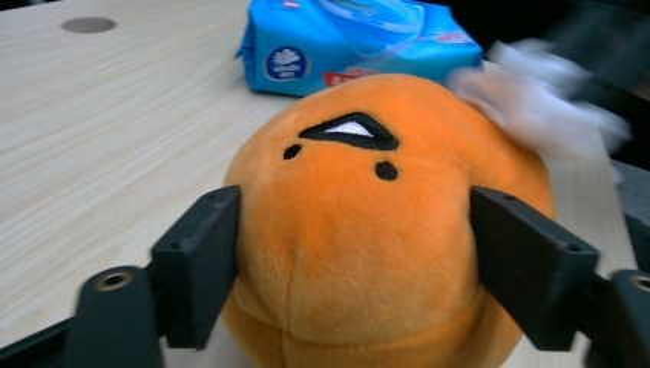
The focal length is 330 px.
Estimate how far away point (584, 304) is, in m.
0.06
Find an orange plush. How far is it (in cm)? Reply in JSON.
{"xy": [359, 295], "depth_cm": 7.1}
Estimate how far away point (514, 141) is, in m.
0.10
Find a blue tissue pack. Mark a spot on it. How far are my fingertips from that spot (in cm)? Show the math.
Where the fingertips would meet: at (353, 206), depth ≈ 11.4 cm
Blue tissue pack: at (319, 42), depth ≈ 25.5 cm
Ahead = object depth - fingertip depth = 25.5 - 11.4 = 14.1 cm
Right of the fingertips ≈ -1.4 cm
Down from the fingertips ≈ -11.7 cm
Total distance = sqrt(ahead^2 + right^2 + down^2) = sqrt(14.1^2 + (-1.4)^2 + (-11.7)^2) = 18.4 cm
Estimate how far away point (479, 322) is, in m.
0.08
